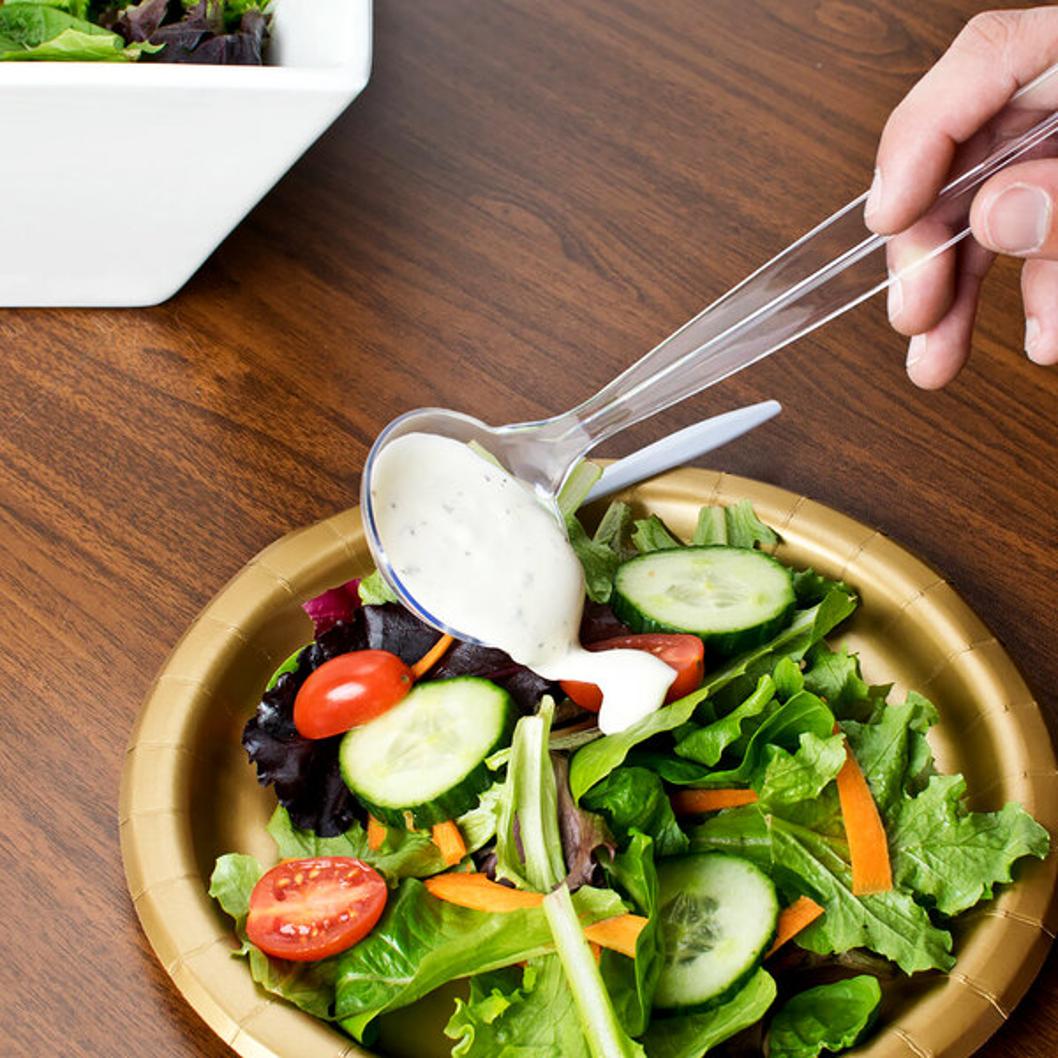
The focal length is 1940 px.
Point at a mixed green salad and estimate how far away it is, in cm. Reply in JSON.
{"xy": [619, 827], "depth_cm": 44.4}
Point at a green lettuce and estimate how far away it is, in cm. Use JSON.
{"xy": [441, 949], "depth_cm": 41.7}
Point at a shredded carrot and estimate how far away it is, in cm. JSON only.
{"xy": [521, 900], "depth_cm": 43.6}
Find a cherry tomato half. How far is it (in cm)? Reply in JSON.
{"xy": [656, 646], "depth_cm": 46.6}
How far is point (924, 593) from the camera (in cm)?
47.5
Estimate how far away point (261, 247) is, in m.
0.587
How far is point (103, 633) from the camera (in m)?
0.490
